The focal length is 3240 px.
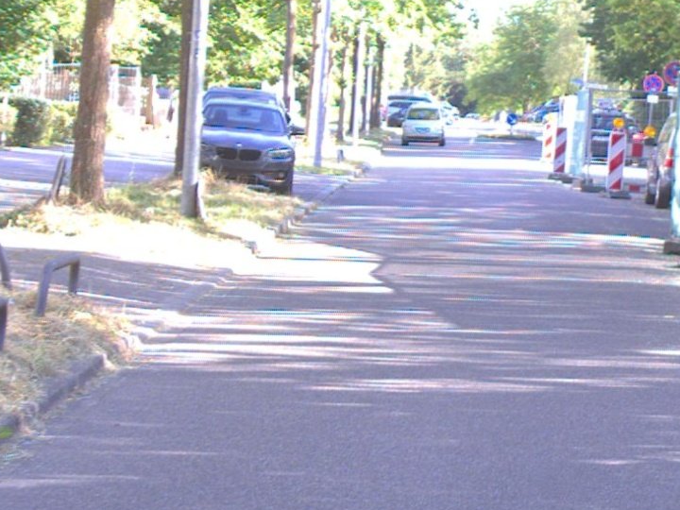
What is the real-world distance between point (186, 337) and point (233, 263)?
8.29 m

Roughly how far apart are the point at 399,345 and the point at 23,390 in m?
5.97

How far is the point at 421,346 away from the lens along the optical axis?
2073cm

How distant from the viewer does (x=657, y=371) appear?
1910 cm

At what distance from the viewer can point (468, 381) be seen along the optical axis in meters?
18.1

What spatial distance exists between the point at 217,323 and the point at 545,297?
186 inches

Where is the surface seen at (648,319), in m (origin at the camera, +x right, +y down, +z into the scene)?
(2.24, 0.47, 23.60)

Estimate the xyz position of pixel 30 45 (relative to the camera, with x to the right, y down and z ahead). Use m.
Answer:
(-6.62, -4.44, 69.12)

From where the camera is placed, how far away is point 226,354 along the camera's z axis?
19.6 metres

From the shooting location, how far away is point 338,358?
19.3m

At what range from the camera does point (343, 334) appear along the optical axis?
70.3 ft

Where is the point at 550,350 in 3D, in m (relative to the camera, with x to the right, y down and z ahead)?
(1.33, 0.60, 20.49)

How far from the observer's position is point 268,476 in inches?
523

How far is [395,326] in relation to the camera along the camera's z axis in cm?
2197

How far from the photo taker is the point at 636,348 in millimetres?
20883
